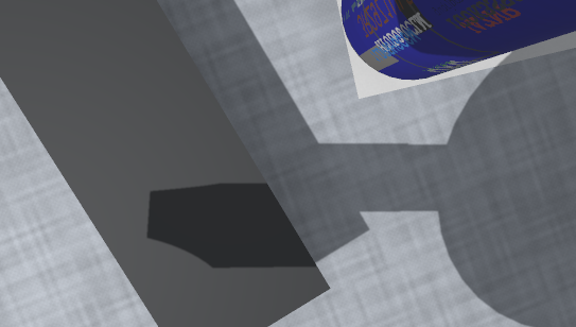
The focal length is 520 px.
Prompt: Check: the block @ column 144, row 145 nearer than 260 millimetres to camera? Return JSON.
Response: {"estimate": true}

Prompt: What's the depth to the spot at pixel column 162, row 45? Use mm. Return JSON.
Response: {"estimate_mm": 144}

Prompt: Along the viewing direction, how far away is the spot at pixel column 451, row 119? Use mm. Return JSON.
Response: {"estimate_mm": 208}

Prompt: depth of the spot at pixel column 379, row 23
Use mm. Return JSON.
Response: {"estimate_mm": 161}

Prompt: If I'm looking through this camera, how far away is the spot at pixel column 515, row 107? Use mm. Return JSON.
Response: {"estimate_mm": 211}

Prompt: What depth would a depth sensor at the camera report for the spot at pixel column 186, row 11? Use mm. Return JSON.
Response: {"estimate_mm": 195}

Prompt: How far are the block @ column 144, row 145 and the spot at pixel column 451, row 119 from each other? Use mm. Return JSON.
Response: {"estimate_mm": 122}

